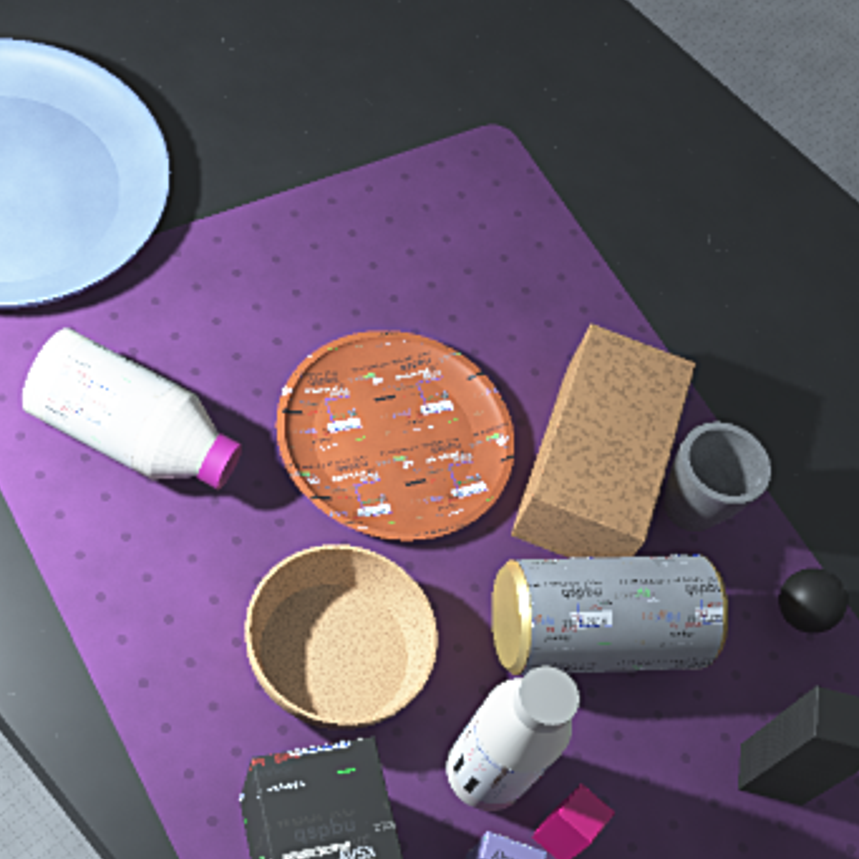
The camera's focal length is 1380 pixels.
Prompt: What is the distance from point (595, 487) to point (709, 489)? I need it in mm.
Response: 68

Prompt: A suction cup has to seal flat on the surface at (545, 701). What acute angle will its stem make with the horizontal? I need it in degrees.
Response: 90

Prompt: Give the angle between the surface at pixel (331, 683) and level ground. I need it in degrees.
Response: 0

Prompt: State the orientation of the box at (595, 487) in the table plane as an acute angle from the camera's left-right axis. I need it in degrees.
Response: 72

